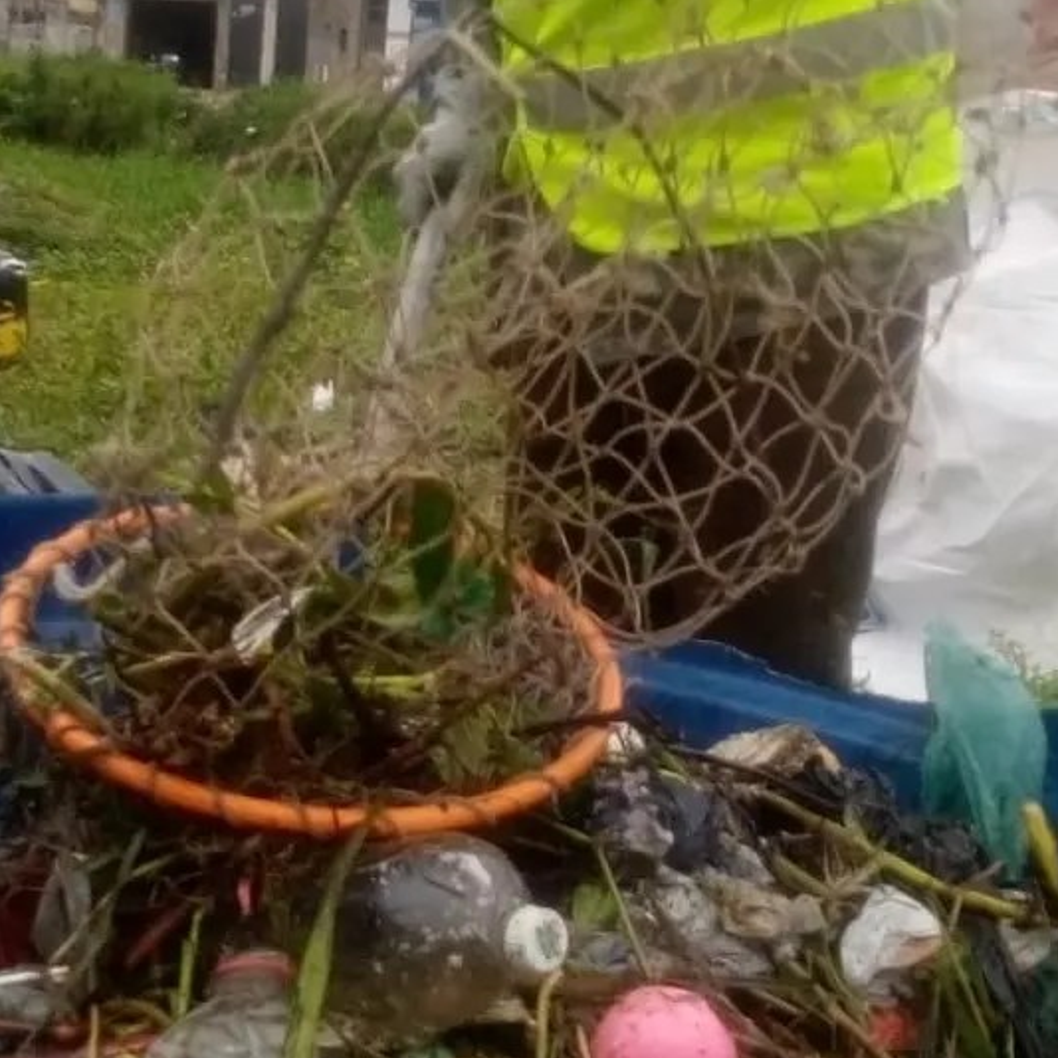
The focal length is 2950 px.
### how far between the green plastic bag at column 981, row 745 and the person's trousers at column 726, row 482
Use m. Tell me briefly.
Somewhere around 0.30 m.

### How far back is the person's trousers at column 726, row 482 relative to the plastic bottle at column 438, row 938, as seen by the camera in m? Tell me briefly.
Close to 0.36 m.

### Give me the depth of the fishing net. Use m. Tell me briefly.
2.40 m or so.

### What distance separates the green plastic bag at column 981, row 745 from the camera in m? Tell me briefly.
About 2.44 m from the camera.

